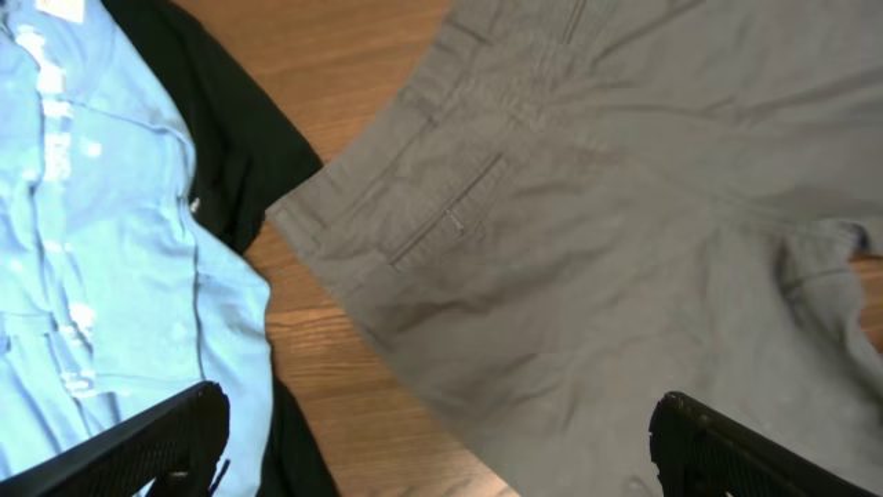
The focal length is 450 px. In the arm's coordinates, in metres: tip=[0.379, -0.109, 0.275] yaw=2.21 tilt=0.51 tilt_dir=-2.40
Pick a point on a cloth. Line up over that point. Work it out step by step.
Cloth: pixel (584, 225)
Where the gripper would land: (460, 306)
Error right in the picture: about 0.103 m
Error up in the picture: about 0.068 m
Picture right, in the arm's axes = (cos(yaw), sin(yaw)) = (cos(2.21), sin(2.21)) = (-0.597, 0.803)
Picture up, in the arm's axes = (-sin(yaw), cos(yaw)) = (-0.803, -0.597)
Move = error right * picture right + error up * picture up = 0.103 * (-0.597, 0.803) + 0.068 * (-0.803, -0.597) = (-0.116, 0.042) m
Goal = tip + move = (0.379, -0.109) + (-0.116, 0.042) = (0.263, -0.067) m
Distance to move = sqrt((-0.116)^2 + 0.042^2) = 0.123 m
Lined up already (within 0.02 m)? 0.123 >= 0.02, so no
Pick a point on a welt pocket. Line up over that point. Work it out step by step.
Welt pocket: pixel (455, 221)
Where the gripper would land: (460, 306)
Error right in the picture: about -0.004 m
Error up in the picture: about 0.072 m
Picture right, in the arm's axes = (cos(yaw), sin(yaw)) = (cos(2.21), sin(2.21)) = (-0.597, 0.803)
Picture up, in the arm's axes = (-sin(yaw), cos(yaw)) = (-0.803, -0.597)
Move = error right * picture right + error up * picture up = -0.004 * (-0.597, 0.803) + 0.072 * (-0.803, -0.597) = (-0.055, -0.046) m
Goal = tip + move = (0.379, -0.109) + (-0.055, -0.046) = (0.324, -0.155) m
Distance to move = sqrt((-0.055)^2 + (-0.046)^2) = 0.072 m
Lined up already (within 0.02 m)? 0.072 >= 0.02, so no
